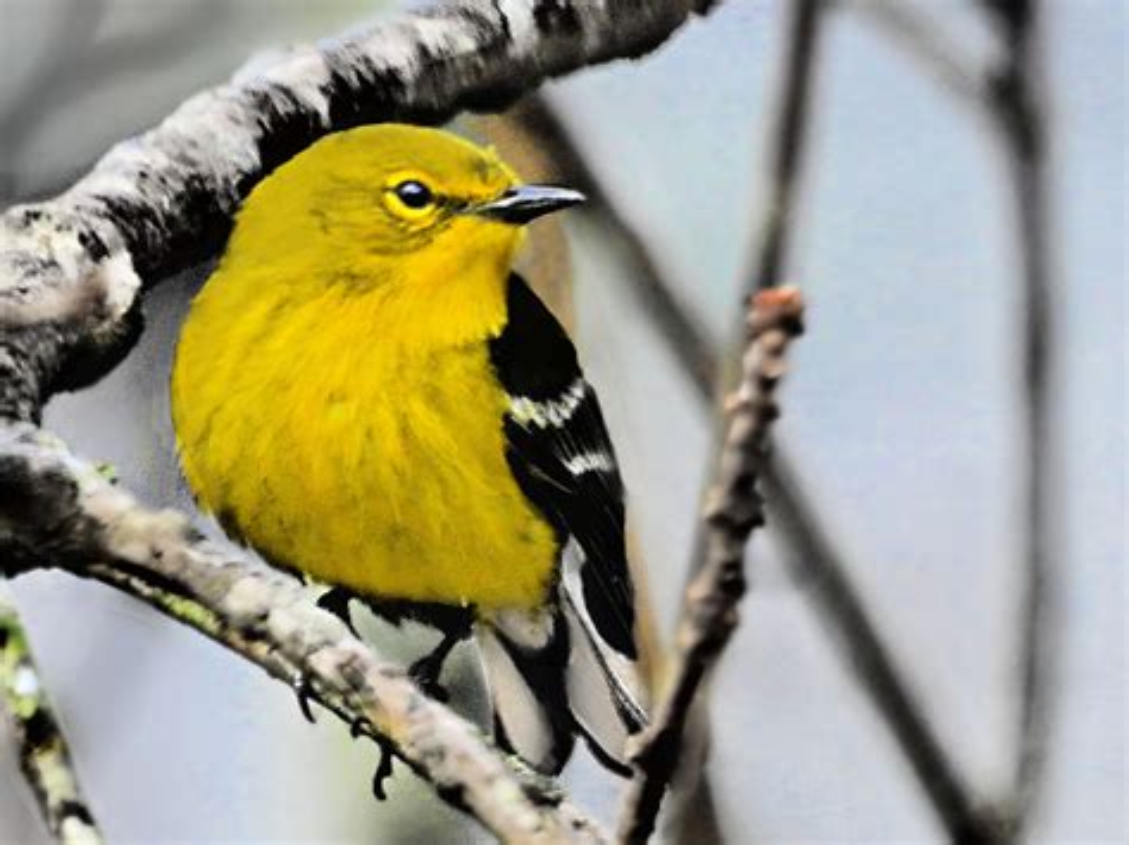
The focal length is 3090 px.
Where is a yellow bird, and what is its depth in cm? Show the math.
Location: (420, 424)
Opposite edges: (282, 167), (615, 767)
Apparent size = sqrt((615 - 282)^2 + (767 - 167)^2) = 686 px
Real size ≈ 8.7 cm
Depth = focal length * real size / apparent size = 3090 * 8.7 / 686 = 39.2 cm
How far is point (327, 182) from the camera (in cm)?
39.5
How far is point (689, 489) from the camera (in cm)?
41.0
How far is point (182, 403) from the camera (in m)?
0.392
